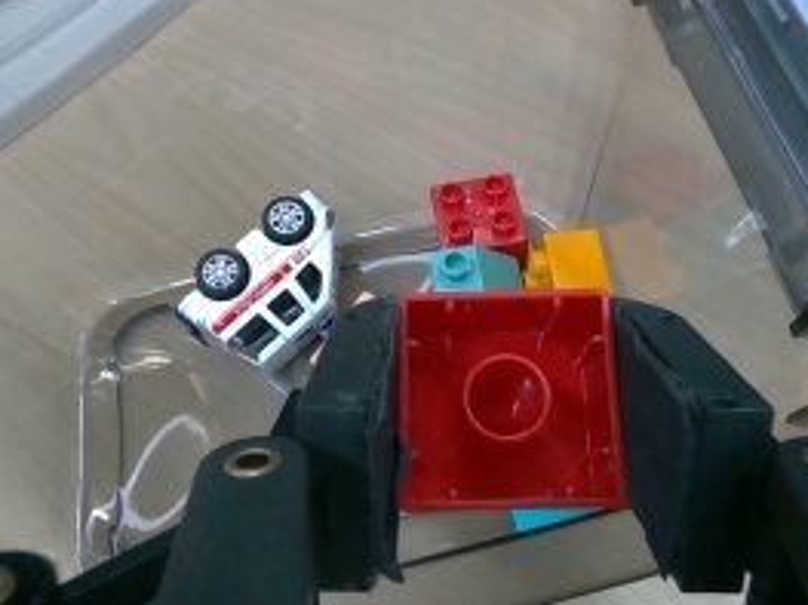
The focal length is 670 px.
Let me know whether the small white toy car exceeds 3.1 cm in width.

yes

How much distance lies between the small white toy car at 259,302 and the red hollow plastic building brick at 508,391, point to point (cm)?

13.8 cm

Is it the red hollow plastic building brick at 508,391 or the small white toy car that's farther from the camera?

the small white toy car

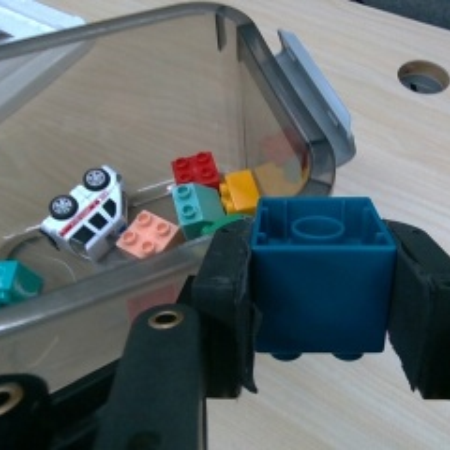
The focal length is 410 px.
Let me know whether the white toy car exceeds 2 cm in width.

yes

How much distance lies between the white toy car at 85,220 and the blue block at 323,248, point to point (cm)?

22.2 cm

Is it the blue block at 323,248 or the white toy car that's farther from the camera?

the white toy car

